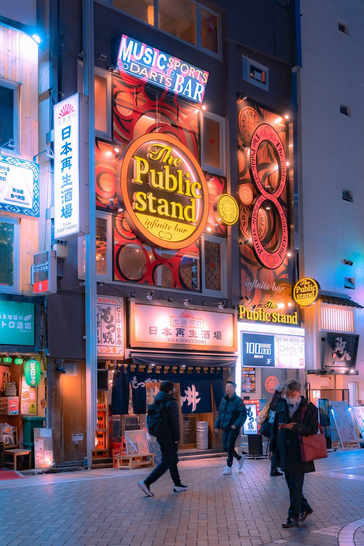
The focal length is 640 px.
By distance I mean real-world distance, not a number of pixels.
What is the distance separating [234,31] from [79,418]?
1400 cm

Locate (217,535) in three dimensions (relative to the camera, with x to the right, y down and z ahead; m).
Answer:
(0.45, 3.35, 8.16)

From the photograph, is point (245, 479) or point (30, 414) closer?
point (245, 479)

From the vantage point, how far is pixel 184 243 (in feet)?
62.1

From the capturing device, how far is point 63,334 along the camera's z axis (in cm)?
1560

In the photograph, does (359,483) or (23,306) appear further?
(23,306)

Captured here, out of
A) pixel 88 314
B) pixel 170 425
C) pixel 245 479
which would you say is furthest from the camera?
pixel 88 314

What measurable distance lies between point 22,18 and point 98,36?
2.28 metres

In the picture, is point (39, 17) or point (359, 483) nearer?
point (359, 483)

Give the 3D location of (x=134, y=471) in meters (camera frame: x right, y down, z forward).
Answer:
(-1.11, 4.62, 14.89)

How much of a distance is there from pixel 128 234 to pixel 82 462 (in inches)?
243

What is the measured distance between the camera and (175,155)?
1919 centimetres

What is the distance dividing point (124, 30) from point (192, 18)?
11.5 feet

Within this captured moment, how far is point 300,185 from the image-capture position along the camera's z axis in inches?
947

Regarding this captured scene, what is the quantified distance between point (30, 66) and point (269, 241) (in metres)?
10.3

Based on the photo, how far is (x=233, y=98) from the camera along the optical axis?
21.5 metres

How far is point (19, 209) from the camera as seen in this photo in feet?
50.9

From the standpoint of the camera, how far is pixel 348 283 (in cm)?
2569

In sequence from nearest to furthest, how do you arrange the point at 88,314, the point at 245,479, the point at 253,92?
1. the point at 245,479
2. the point at 88,314
3. the point at 253,92

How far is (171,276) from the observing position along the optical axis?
746 inches

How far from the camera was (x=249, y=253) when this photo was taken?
2169 cm

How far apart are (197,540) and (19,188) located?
10.2 metres

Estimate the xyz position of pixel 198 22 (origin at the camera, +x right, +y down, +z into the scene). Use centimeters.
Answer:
(54, -821, 2091)
